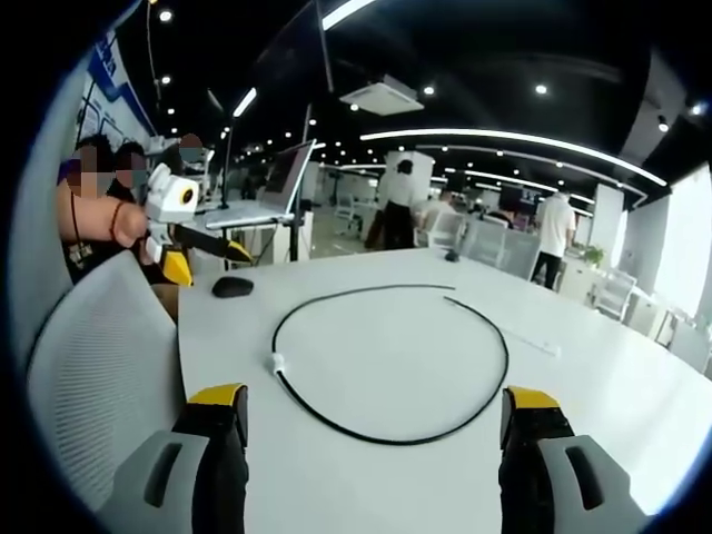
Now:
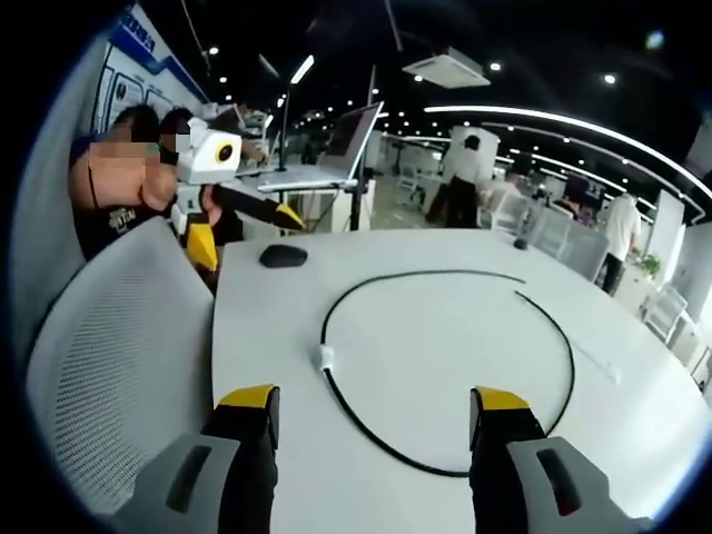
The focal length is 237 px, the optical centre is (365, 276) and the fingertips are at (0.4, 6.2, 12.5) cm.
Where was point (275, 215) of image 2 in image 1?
[227, 250]
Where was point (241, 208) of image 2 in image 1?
[198, 245]
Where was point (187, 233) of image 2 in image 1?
[163, 259]
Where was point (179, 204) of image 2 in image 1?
[154, 237]
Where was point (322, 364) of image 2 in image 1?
[275, 368]
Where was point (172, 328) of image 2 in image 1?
[146, 349]
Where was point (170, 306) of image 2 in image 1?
[143, 330]
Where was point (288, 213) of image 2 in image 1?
[238, 248]
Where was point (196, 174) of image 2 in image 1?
[165, 213]
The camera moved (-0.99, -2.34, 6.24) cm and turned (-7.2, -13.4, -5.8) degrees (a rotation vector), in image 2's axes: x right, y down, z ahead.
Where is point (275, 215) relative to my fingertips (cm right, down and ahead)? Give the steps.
Match in image 1: (227, 250)
Lens distortion: too large to triangulate
Depth by eye ≈ 28.4 cm
Right of the camera ≈ -11.7 cm
Down from the camera ≈ -7.9 cm
From the fingertips = (right, down, depth) - fingertips = (-11.7, -7.9, 28.4) - (0.4, 6.2, 12.5) = (-12.1, -14.1, 15.9) cm
Between the fingers? no
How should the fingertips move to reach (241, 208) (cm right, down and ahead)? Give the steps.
Match in image 1: (198, 245)
Lens distortion: too large to triangulate
Depth by eye ≈ 25.7 cm
Right of the camera ≈ -15.4 cm
Down from the camera ≈ -8.4 cm
From the fingertips = (right, down, depth) - fingertips = (-15.4, -8.4, 25.7) - (0.4, 6.2, 12.5) = (-15.8, -14.6, 13.2) cm
Between the fingers? no
